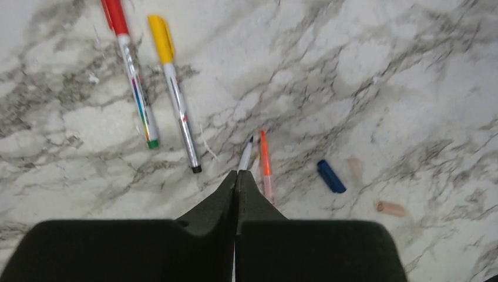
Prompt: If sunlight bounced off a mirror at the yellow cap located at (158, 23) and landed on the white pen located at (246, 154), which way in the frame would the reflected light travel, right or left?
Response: right

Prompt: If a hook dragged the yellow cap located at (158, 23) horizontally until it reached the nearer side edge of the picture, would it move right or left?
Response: left

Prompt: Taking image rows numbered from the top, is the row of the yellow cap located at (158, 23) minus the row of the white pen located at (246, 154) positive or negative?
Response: negative

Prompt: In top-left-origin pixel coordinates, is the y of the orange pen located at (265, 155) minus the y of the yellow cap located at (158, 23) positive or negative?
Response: positive

